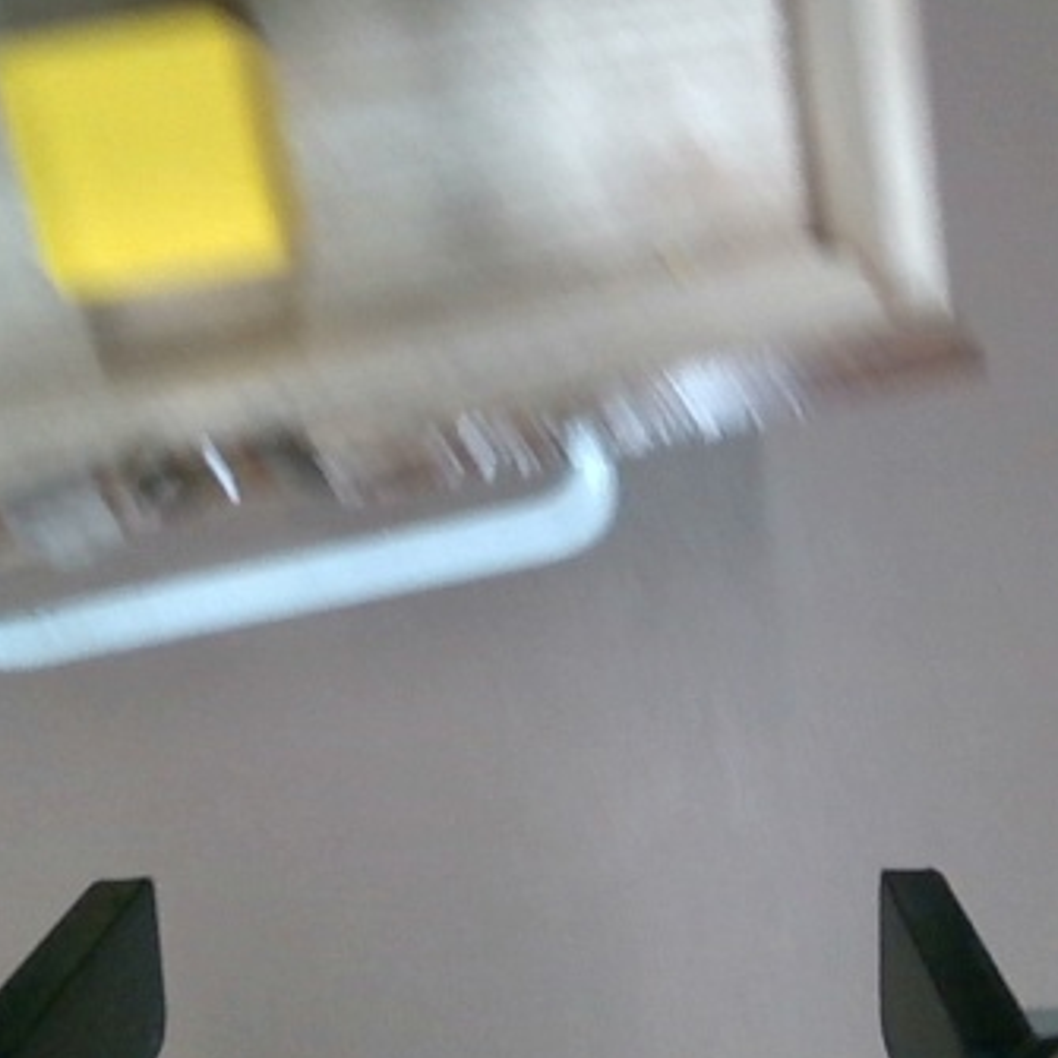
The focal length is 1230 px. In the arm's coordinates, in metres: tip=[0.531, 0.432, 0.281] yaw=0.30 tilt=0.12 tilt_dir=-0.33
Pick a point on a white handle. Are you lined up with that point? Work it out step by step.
White handle: at (535, 532)
Where the gripper would land: (484, 472)
Error right in the image ≈ 0.010 m
Error up in the image ≈ 0.018 m (measured parallel to the ground, though from here the point appears below the landing spot)
Image right, in the arm's axes = (cos(yaw), sin(yaw)) = (cos(0.30), sin(0.30)) = (0.955, 0.296)
Image up, in the arm's axes = (-sin(yaw), cos(yaw)) = (-0.296, 0.955)
Move = error right · image right + error up · image up = 0.010 · (0.955, 0.296) + 0.018 · (-0.296, 0.955) = (0.004, 0.020) m
Target = tip + move = (0.531, 0.432) + (0.004, 0.020) = (0.535, 0.452) m
Distance to move = √(0.004² + 0.020²) = 0.02040 m
Lined up (within 0.02 m)? 0.02040 ≥ 0.02, so no
